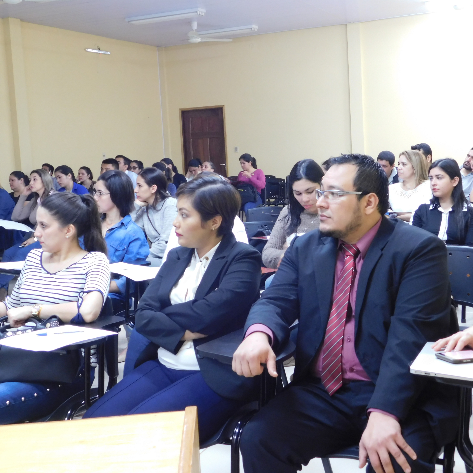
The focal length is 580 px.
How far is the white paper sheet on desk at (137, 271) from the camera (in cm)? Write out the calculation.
Opposite edges: (109, 266), (157, 273)
Physical size ≈ 23.6 cm
Size in the image = √((157 − 109)² + (273 − 266)²) = 49 px
Distance = focal length × physical size ÷ size in the image = 580 × 23.6 ÷ 49 = 279.3 cm
